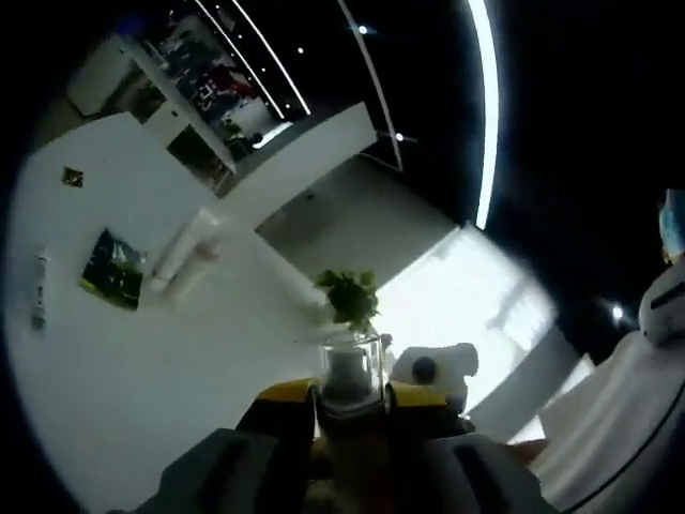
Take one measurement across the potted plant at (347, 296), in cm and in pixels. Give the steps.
Actual size: about 27.4 cm
Endpoints: (347, 271), (347, 323)
Apparent size = 323 - 271 = 52 px
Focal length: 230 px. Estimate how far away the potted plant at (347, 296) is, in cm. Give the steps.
Distance = focal length * actual size / apparent size = 230 * 27.4 / 52 = 121.2 cm
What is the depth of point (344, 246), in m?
2.970
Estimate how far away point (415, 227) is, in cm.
278.2
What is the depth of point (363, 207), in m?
3.148
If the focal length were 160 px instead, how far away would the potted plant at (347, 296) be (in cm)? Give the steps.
Distance = focal length * actual size / apparent size = 160 * 27.4 / 52 = 84.3 cm
